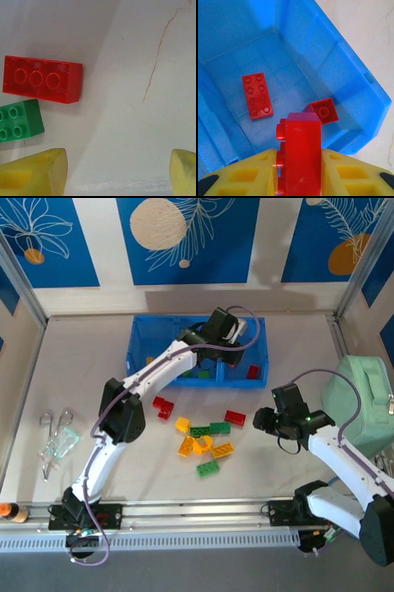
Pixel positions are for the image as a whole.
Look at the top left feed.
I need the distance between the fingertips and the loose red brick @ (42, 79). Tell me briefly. roughly 104 millimetres
